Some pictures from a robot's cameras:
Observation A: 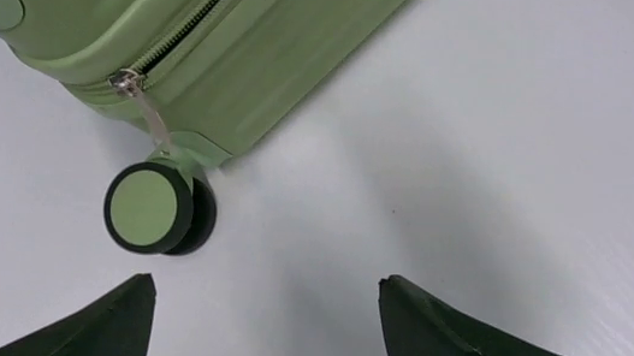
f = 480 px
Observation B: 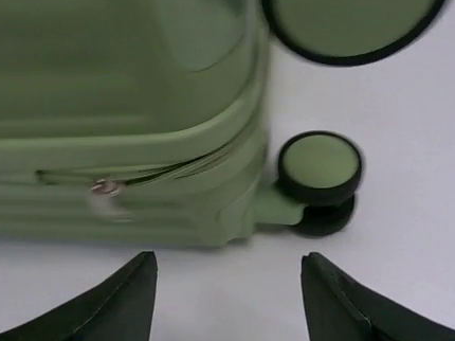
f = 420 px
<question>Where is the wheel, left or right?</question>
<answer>Right</answer>
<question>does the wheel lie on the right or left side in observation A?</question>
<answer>Left</answer>
